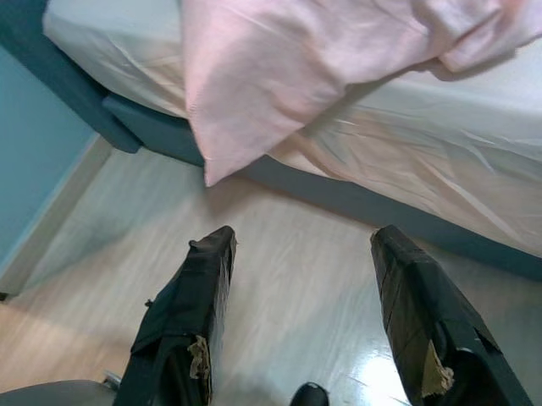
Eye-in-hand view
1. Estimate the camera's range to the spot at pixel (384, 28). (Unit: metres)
0.316 m
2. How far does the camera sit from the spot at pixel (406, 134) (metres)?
0.415 m
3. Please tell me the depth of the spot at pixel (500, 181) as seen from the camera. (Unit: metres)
0.414 m
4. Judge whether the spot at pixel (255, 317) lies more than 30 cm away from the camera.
yes
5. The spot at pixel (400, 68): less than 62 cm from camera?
yes
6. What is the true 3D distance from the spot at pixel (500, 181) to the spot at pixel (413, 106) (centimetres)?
14.5 cm
